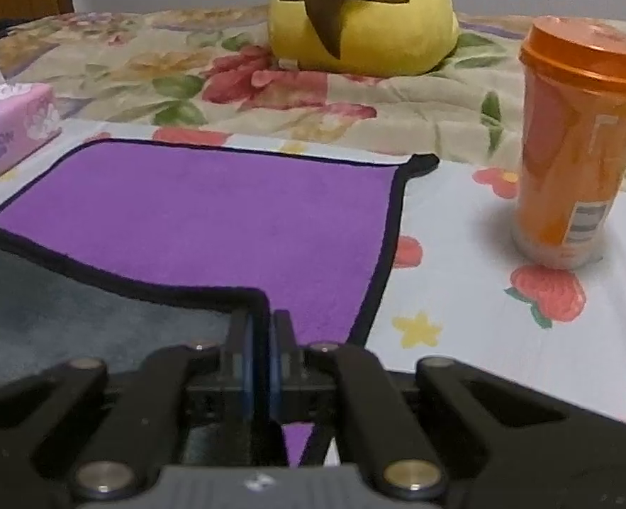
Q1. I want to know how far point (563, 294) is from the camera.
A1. 27.6 cm

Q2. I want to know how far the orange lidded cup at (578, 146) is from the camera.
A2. 24.1 cm

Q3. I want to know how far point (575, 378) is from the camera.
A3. 22.8 cm

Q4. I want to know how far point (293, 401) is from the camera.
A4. 9.2 cm

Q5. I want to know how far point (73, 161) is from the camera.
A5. 40.9 cm

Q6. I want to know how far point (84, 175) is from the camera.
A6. 39.0 cm

